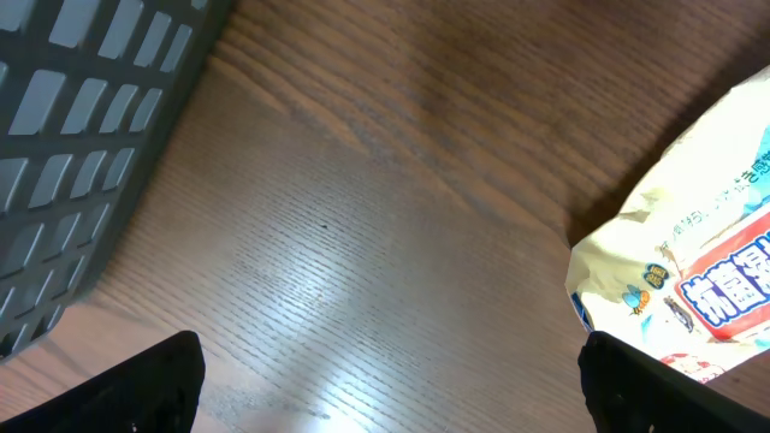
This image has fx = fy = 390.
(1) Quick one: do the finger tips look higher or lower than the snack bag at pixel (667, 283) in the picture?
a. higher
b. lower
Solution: b
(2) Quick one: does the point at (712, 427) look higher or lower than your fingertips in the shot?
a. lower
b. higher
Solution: a
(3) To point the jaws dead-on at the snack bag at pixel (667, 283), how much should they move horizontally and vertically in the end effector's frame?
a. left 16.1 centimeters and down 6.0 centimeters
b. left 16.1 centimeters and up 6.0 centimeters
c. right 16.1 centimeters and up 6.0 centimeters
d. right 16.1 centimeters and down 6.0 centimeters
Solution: d
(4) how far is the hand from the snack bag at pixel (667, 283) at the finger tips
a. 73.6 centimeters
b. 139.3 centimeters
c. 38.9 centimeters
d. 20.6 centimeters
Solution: d
